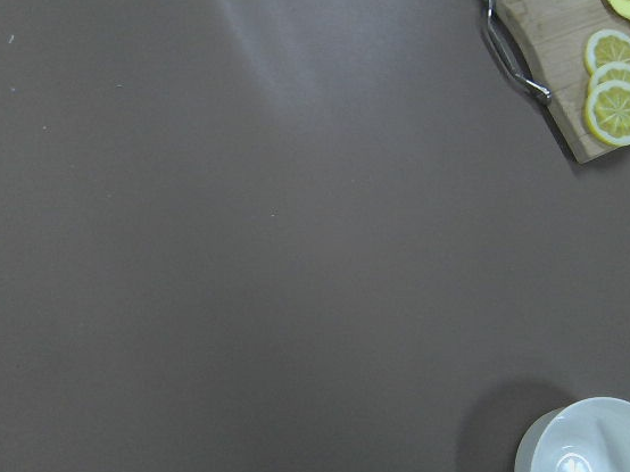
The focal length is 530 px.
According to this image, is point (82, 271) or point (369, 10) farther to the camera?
point (369, 10)

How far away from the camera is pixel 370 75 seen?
0.446 meters

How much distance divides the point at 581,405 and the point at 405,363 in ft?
0.430

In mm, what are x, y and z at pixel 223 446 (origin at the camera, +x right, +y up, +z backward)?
(-63, -145, -364)

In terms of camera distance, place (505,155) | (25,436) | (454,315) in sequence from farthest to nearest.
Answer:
(505,155)
(454,315)
(25,436)

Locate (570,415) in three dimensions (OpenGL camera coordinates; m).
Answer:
(0.190, -0.134, -0.384)

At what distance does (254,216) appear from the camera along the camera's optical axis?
405 mm

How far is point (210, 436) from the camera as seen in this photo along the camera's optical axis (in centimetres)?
36.5

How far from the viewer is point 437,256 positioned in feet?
1.365

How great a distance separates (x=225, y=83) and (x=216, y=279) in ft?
0.519

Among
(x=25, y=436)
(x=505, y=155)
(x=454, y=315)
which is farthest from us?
(x=505, y=155)

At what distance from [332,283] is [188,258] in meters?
0.108

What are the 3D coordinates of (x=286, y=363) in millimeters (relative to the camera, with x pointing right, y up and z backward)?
(-21, -92, -383)

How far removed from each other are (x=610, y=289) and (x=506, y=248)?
0.310 feet

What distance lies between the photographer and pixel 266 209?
40.8cm

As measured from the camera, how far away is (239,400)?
37.3 cm

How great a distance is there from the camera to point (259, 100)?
1.405ft

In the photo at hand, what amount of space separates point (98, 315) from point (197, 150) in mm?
141

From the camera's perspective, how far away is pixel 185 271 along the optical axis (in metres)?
0.389

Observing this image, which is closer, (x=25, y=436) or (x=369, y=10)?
(x=25, y=436)

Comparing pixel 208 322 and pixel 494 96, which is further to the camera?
pixel 494 96

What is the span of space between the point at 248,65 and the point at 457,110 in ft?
0.586

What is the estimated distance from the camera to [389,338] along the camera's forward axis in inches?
15.59
